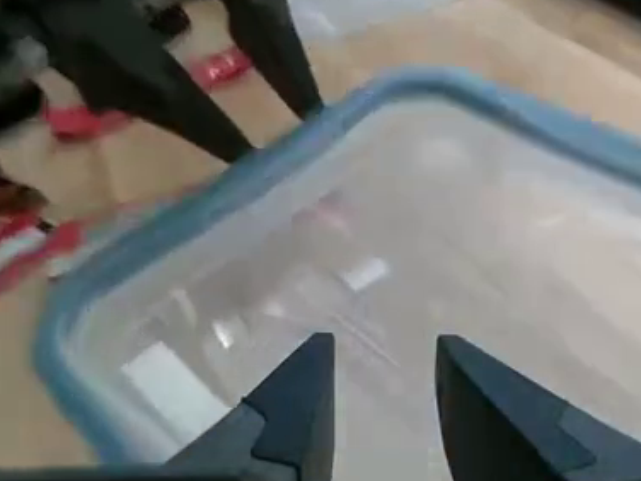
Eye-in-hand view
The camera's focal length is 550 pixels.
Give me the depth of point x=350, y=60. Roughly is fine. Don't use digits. Thirty-seven centimetres.
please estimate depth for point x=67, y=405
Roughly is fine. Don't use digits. Twenty-one centimetres.
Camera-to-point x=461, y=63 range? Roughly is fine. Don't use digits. Thirty-five centimetres.
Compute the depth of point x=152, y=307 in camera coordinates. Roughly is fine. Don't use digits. Twenty-four centimetres.
